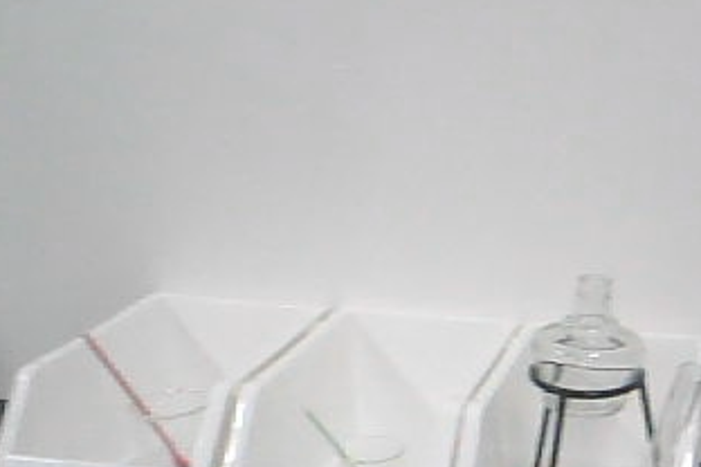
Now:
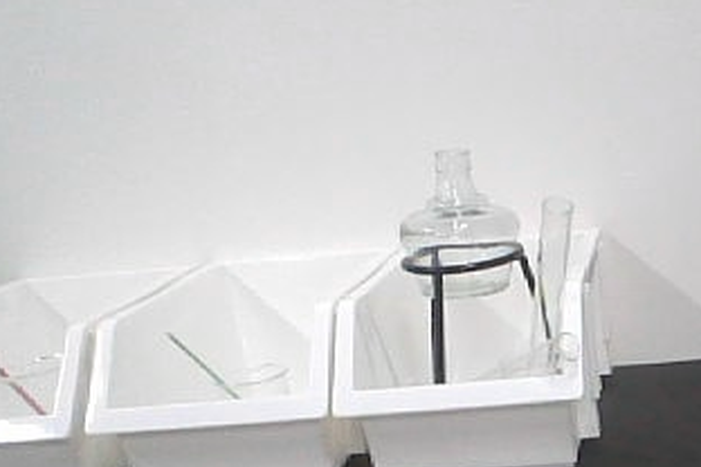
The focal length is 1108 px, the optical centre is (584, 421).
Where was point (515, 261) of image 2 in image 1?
[635, 391]
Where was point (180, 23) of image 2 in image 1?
[343, 87]
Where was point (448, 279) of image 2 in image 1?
[571, 402]
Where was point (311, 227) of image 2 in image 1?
[436, 291]
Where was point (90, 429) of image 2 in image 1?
out of view
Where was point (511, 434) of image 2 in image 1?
out of view
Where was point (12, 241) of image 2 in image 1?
[153, 257]
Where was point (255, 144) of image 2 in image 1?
[395, 208]
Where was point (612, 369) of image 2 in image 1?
out of view
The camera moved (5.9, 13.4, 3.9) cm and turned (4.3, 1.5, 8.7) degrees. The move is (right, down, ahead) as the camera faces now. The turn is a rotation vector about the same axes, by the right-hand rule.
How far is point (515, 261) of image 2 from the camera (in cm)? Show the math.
Same point in image 1: (635, 391)
Lens distortion: small
Without the rotation = (635, 391) rotated by (-4.3, -1.5, -8.7) degrees = (607, 469)
Parallax in y = 469 − 261 = 208 px
Pixels from centre = 469 − 421 = 48 px
Depth = (focal length × move down − pixels from centre × move ahead) ÷ parallax = (1108 × 13.4 − 48 × 3.9) ÷ 208 = (14847.2 − 187.2) ÷ 208 = 14660 ÷ 208 = 70.5 cm
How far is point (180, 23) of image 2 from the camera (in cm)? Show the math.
Same point in image 1: (343, 87)
Lens distortion: small
Without the rotation = (343, 87) rotated by (-4.3, -1.5, -8.7) degrees = (276, 215)
Parallax in y = 215 − 23 = 192 px
Pixels from centre = 215 − 421 = -206 px
Depth = (focal length × move down − pixels from centre × move ahead) ÷ parallax = (1108 × 13.4 − (-206) × 3.9) ÷ 192 = (14847.2 − (-803.4)) ÷ 192 = 15650.6 ÷ 192 = 81.5 cm
